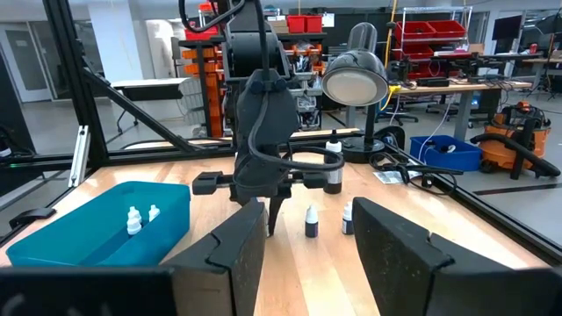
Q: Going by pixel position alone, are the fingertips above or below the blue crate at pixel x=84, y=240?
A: Above.
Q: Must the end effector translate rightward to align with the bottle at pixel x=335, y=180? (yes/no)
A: Yes.
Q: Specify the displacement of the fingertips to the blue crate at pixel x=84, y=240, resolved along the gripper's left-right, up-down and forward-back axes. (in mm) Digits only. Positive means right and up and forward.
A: (-282, -184, 225)
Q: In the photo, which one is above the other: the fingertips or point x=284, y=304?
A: The fingertips.
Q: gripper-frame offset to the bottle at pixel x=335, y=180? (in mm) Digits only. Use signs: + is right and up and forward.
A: (86, -167, 387)
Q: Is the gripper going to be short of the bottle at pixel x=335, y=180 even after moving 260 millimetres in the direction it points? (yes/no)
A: Yes.
